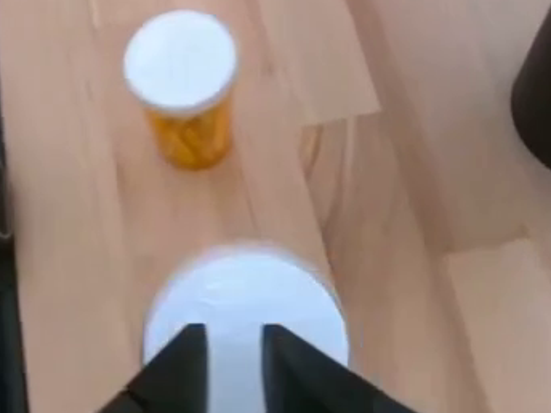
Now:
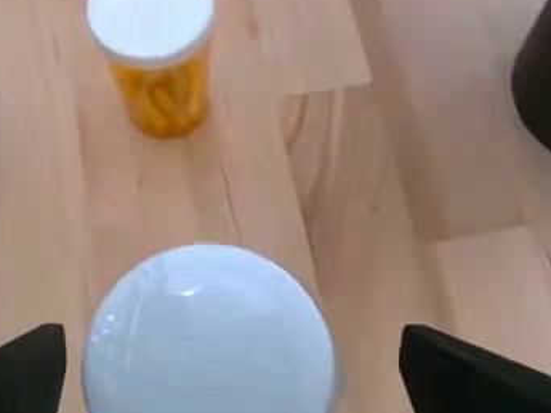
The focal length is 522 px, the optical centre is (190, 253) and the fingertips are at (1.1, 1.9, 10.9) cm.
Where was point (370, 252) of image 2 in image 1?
[385, 266]
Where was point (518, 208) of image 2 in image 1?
[520, 222]
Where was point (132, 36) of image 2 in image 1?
[164, 87]
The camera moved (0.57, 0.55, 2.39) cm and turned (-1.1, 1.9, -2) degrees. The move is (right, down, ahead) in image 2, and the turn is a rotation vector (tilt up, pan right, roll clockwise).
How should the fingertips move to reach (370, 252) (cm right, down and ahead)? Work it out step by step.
In image 1: (385, 266)
Lens distortion: small, but there's too little parallax to triangulate reliably
Depth by eye ≈ 22.1 cm
Right of the camera = (x − centre x) × depth / focal length = (370 − 190) × 22.1 / 522 = 7.6 cm
Down from the camera = (y − centre y) × depth / focal length = (252 − 253) × 22.1 / 522 = 0.0 cm
From the fingertips = (right, down, depth) − fingertips = (7.6, 0.0, 22.1) − (1.1, 1.9, 10.9) = (6.5, -1.9, 11.2) cm
Would closing now pinch that exact spot? no
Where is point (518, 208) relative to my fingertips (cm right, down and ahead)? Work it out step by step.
In image 1: (520, 222)
Lens distortion: small
With the camera's turn undone = (520, 222) rotated by (1.1, -1.9, 2) degrees = (498, 224)
Disparity in x = 498 − 518 = -20 px
Pixels from centre = 498 − 190 = 308 px
Depth = (focal length × move right − pixels from centre × move ahead) / disparity = (522 × 0.57 − 308 × 2.39) / (-20) = (297.54 − 736.12) / (-20) = -438.58 / (-20) = 21.9 cm
Right of the camera = (x − centre x) × depth / focal length = (518 − 190) × 21.9 / 522 = 13.8 cm
Down from the camera = (y − centre y) × depth / focal length = (208 − 253) × 21.9 / 522 = -1.9 cm
From the fingertips = (right, down, depth) − fingertips = (13.8, -1.9, 21.9) − (1.1, 1.9, 10.9) = (12.7, -3.8, 11.0) cm
Would closing now pinch that exact spot? no
